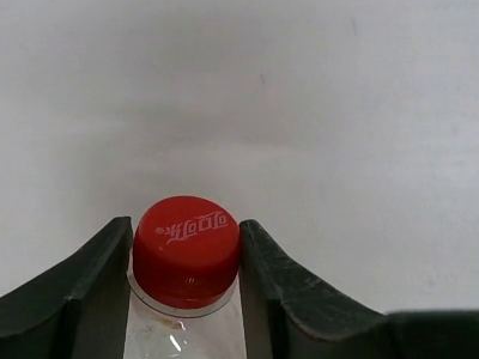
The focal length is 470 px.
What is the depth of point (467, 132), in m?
0.149
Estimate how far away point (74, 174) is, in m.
0.213
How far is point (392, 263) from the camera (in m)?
0.181
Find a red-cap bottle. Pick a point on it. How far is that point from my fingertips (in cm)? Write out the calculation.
Where the fingertips would meet: pixel (186, 227), depth ~ 14.9 cm
Red-cap bottle: pixel (186, 250), depth ~ 12.7 cm
Ahead = object depth - fingertip depth = 12.7 - 14.9 = -2.2 cm
Right of the fingertips ~ 0.1 cm
Down from the fingertips ~ 0.4 cm
Distance = sqrt(ahead**2 + right**2 + down**2) = sqrt((-2.2)**2 + 0.1**2 + 0.4**2) = 2.2 cm
